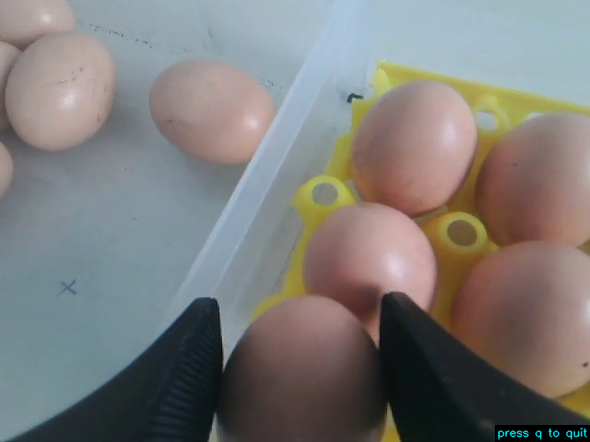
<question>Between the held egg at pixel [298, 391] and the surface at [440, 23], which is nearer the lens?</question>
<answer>held egg at pixel [298, 391]</answer>
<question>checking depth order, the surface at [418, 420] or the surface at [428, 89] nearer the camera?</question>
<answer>surface at [418, 420]</answer>
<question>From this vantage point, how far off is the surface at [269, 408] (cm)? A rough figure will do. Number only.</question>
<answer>9</answer>
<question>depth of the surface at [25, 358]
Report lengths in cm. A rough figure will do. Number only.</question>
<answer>19</answer>
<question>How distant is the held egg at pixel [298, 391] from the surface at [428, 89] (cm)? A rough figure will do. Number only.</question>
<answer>11</answer>
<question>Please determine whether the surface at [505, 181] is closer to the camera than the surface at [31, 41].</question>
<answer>yes</answer>
